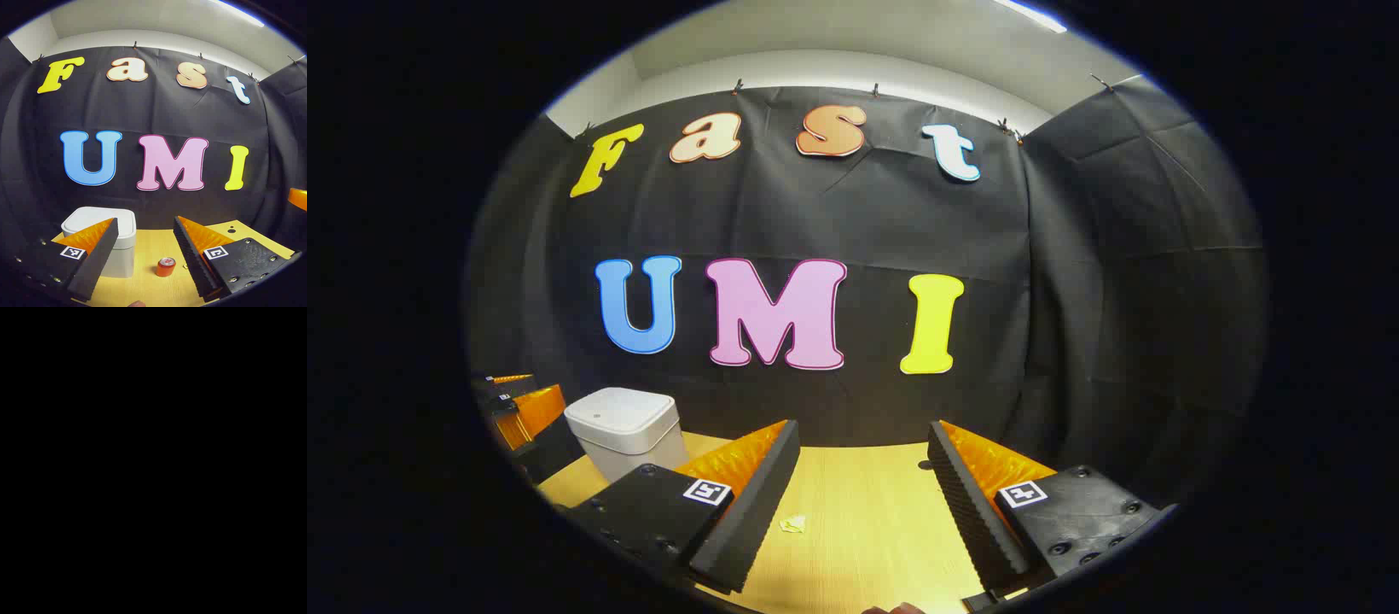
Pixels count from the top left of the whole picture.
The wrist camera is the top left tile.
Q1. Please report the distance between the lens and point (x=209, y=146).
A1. Point (x=209, y=146) appears at a camera distance of 69 centimetres.

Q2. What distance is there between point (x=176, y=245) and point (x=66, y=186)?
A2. The estimated distance from point (x=66, y=186) to point (x=176, y=245) is 70 centimetres.

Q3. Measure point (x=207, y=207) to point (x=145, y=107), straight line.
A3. Point (x=207, y=207) and point (x=145, y=107) are 72 centimetres apart.

